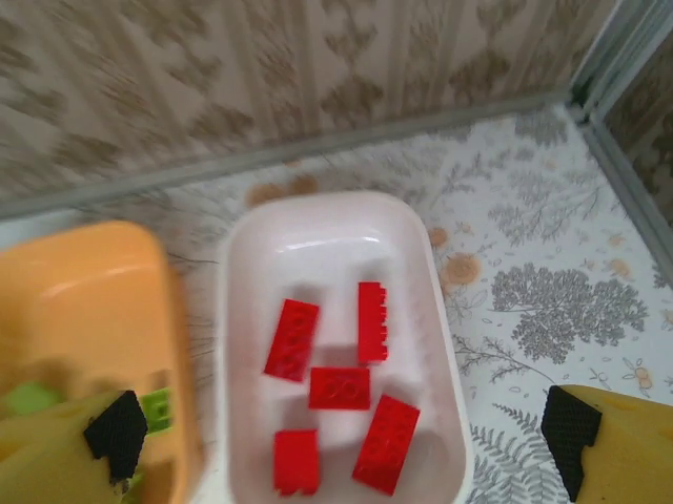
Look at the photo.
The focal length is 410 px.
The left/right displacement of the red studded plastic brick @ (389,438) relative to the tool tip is 0.037m to the right.
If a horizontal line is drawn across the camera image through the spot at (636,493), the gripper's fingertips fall above it.
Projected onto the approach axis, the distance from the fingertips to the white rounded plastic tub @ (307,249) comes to 0.279m.
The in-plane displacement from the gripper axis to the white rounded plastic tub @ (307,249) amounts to 0.029m to the left and 0.088m down.
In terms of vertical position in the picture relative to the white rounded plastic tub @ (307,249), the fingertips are further down.
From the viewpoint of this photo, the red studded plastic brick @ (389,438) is 0.301m away.
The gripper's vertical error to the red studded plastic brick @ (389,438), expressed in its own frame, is 0.181m down.
